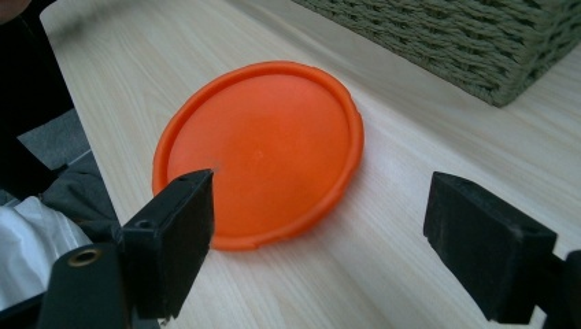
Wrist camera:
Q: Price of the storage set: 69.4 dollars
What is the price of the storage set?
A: The storage set costs 69.4 dollars.
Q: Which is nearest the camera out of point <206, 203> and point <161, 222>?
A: Point <161, 222>
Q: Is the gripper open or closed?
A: It is open.
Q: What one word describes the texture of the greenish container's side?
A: Woven
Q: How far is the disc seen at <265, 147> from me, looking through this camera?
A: 21 cm
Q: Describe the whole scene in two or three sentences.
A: A round orange disc with a raised rim lies on a pale wood-look table, between two black gripper fingers. Part of a greenish woven basket stands at the top right. Dark and white fabric can be seen past the table's edge on the left.
